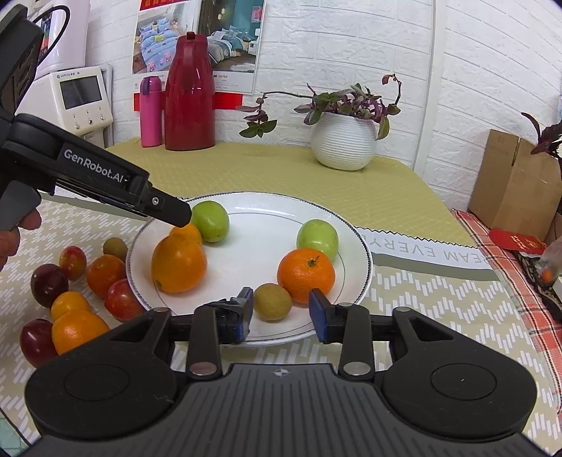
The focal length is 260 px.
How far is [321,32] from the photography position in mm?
508

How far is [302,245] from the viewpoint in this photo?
22.0 centimetres

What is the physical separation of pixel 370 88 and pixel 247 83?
316mm

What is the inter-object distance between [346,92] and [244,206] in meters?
0.306

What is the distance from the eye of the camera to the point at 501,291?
0.210 metres

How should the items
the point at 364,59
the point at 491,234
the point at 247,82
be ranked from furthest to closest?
the point at 247,82 → the point at 364,59 → the point at 491,234

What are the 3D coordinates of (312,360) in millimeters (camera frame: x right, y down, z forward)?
(19, 86, 156)

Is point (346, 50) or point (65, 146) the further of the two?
point (346, 50)

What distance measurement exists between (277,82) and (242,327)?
2.112 ft

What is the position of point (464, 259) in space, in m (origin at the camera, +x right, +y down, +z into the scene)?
(0.222, 0.038, 0.264)

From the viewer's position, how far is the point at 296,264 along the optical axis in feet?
0.590

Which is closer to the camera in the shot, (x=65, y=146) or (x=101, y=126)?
(x=65, y=146)

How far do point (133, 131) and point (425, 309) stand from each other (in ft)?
2.913

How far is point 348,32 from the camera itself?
0.496 meters

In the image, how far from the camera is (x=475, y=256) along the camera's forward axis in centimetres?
26.8

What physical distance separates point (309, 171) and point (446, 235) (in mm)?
278

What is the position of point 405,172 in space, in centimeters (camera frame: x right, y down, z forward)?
(28.4, -13.1, 55.2)

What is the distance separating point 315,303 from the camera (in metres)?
0.115

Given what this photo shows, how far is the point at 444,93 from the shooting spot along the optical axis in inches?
20.28

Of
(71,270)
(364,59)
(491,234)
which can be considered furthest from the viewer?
(364,59)

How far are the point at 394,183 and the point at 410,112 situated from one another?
25.1 centimetres

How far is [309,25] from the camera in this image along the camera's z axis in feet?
1.647

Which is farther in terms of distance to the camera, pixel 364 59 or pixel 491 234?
pixel 364 59
